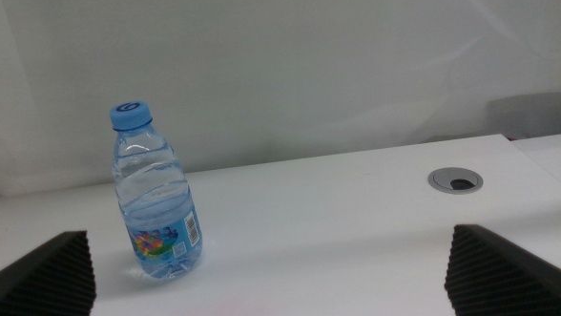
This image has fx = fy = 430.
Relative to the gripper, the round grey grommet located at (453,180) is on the right.
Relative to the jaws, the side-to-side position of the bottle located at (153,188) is 0.09 m to the left.
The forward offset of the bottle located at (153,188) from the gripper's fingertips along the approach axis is 0.23 m.
